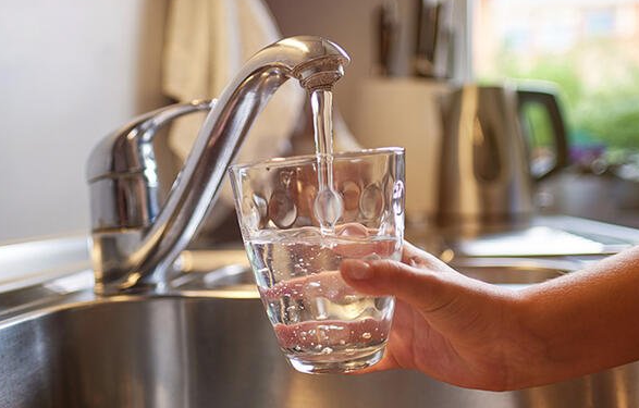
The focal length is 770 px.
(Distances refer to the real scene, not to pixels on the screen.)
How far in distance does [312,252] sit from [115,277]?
308mm

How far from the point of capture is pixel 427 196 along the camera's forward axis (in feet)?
4.90

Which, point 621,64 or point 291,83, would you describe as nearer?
point 291,83

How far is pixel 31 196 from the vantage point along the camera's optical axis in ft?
2.41

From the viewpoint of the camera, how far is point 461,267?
0.75m

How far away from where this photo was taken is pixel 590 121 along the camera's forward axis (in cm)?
213

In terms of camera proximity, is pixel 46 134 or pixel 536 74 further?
pixel 536 74

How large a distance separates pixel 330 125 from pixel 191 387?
0.89ft

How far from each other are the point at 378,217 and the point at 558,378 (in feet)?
0.48

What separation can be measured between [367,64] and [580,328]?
1.24 m

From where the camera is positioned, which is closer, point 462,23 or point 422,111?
point 422,111

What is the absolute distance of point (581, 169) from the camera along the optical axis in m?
1.90

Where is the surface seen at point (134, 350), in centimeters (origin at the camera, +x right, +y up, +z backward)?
(-14, -11, -58)

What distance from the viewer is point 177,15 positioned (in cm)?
103

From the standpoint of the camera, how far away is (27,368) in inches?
19.8

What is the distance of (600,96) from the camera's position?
214 centimetres

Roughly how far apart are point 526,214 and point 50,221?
0.88 m

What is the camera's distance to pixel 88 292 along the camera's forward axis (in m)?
0.63

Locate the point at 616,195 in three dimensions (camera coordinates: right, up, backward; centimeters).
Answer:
(69, 2, -181)

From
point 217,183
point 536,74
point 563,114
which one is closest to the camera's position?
point 217,183

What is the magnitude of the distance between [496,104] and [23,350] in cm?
108

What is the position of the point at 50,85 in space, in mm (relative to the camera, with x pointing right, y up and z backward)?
(-264, 116, -756)

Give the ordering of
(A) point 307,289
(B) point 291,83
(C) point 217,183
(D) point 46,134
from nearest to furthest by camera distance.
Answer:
(A) point 307,289 → (C) point 217,183 → (D) point 46,134 → (B) point 291,83
